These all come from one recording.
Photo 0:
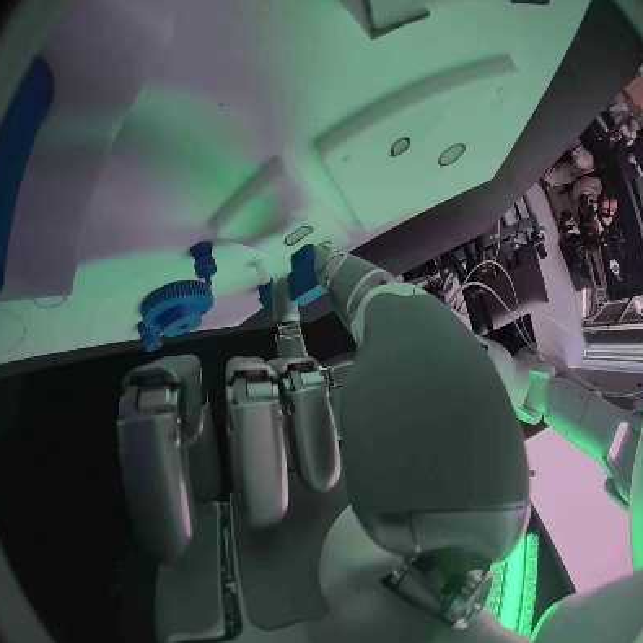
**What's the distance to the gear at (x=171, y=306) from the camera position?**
Around 5.9 in

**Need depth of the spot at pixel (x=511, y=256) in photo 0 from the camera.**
Around 39.3 in

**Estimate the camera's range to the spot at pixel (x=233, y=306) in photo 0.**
Around 10.1 in

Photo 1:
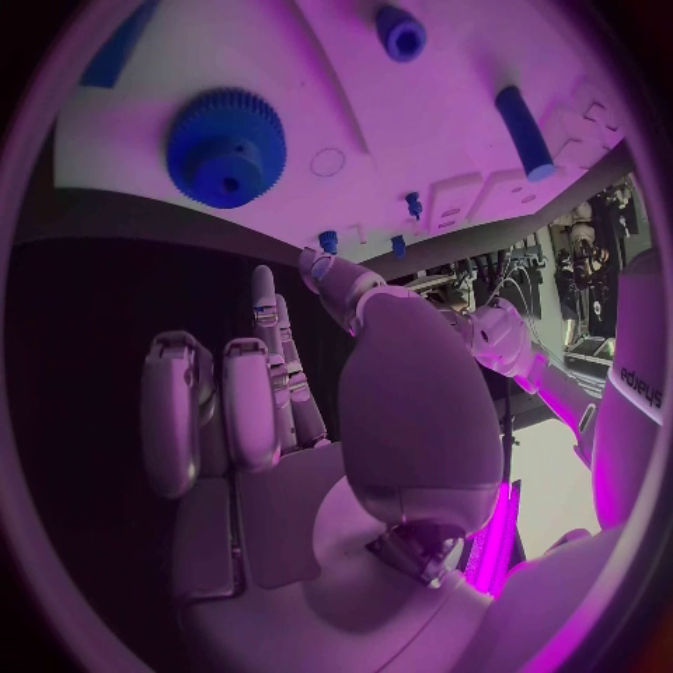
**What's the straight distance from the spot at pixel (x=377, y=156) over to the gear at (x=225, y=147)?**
Around 3.8 in

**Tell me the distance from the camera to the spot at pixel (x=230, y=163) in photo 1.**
Around 2.5 in

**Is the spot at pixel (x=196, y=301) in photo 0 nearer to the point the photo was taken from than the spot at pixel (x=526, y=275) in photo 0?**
Yep

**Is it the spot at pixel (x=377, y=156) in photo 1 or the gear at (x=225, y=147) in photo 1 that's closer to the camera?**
The gear at (x=225, y=147) in photo 1

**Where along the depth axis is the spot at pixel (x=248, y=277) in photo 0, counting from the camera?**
Around 8.0 in

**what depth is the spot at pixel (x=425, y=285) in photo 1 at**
Around 61.8 in

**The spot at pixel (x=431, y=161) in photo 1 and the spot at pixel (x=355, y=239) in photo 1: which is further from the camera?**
The spot at pixel (x=355, y=239) in photo 1

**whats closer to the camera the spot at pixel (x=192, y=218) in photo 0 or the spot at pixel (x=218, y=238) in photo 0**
The spot at pixel (x=192, y=218) in photo 0

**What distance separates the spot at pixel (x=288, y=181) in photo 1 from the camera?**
Around 4.5 in

